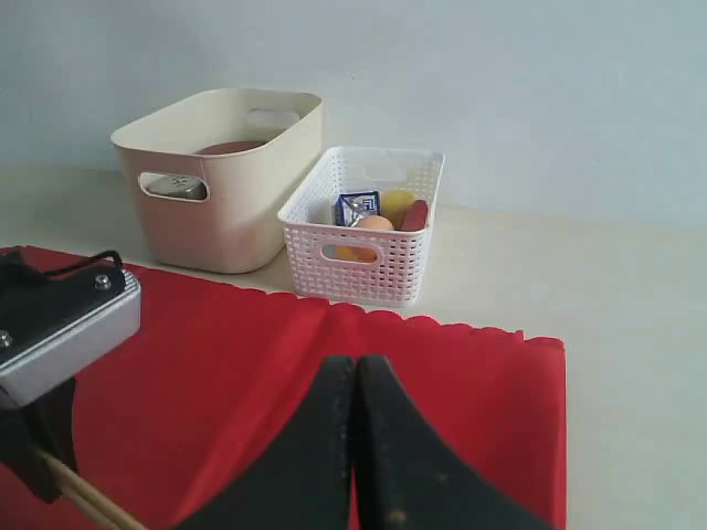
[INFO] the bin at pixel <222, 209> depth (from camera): 54.6 cm
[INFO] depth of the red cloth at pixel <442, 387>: 43.5 cm
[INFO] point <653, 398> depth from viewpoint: 43.0 cm
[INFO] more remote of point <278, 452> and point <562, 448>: point <562, 448>
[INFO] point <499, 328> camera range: 50.5 cm
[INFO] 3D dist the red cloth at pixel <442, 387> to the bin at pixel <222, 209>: 27.4 cm
